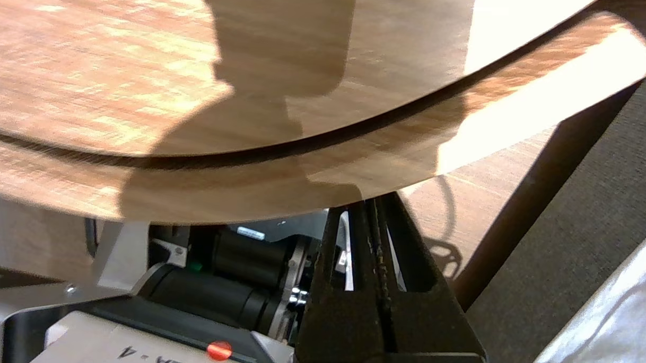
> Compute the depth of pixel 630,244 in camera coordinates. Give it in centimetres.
39.2 cm
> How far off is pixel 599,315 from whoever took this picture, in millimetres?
382 mm
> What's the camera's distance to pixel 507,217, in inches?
28.0 in
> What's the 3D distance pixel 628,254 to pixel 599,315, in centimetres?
8.0 cm
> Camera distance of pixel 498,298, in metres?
0.610 m
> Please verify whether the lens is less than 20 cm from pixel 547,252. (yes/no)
no
